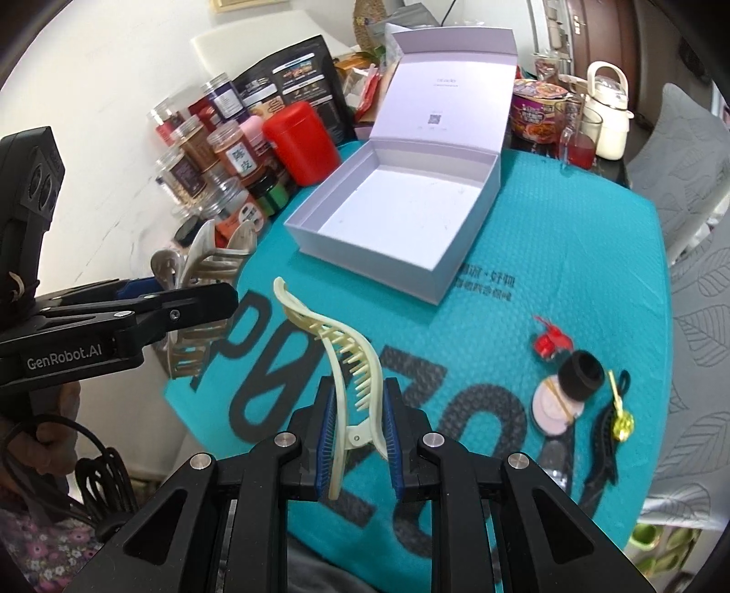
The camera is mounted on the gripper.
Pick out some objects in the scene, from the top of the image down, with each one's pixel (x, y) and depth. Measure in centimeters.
spice jar: [220, 91], 35.0 cm
instant noodle cup: [532, 116], 34.0 cm
spice jar: [166, 118], 34.8 cm
spice jar: [252, 129], 41.5 cm
spice jar: [191, 136], 34.3 cm
red plastic canister: [298, 136], 40.9 cm
spice jar: [228, 143], 36.5 cm
spice jar: [185, 179], 37.4 cm
spice jar: [271, 195], 46.2 cm
spice jar: [230, 205], 39.1 cm
white cardboard box: [404, 213], 37.5 cm
red hair clip: [554, 340], 21.1 cm

